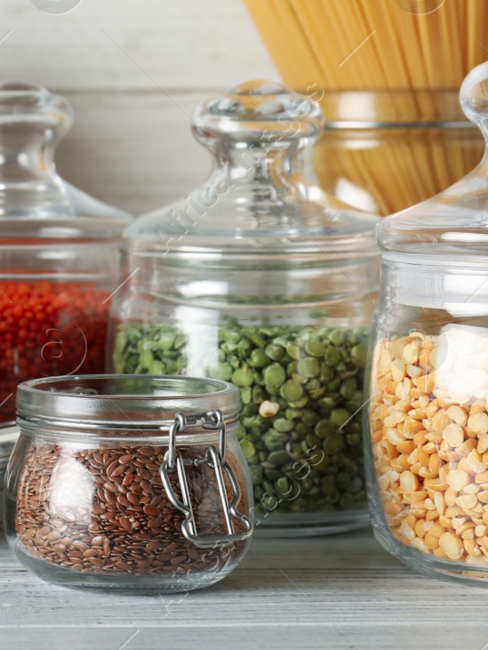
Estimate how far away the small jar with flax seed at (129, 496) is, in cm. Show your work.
Edges: (5, 482), (250, 482)
True size ≈ 8.2 cm
Size in pixels = 250 − 5 = 245 px
Focal length ≈ 3350 px
Depth = focal length × true size / size in pixels = 3350 × 8.2 / 245 = 112.1 cm
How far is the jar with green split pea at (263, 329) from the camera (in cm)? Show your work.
Edges: (281, 83), (260, 526)
True size ≈ 15.8 cm
Size in pixels = √((281 − 260)² + (526 − 83)²) = 443 px
Depth = focal length × true size / size in pixels = 3350 × 15.8 / 443 = 119.5 cm
